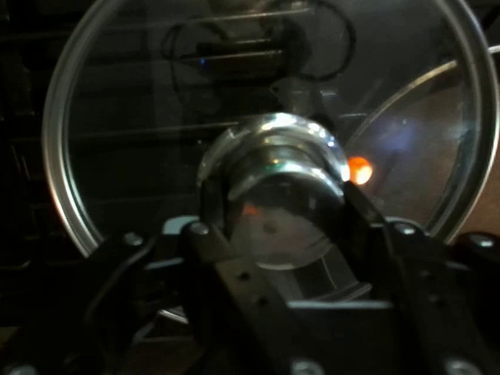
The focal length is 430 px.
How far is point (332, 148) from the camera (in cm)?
16.2
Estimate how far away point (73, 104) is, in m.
0.18
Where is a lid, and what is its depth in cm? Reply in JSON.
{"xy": [317, 52], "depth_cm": 18.8}
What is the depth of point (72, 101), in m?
0.18
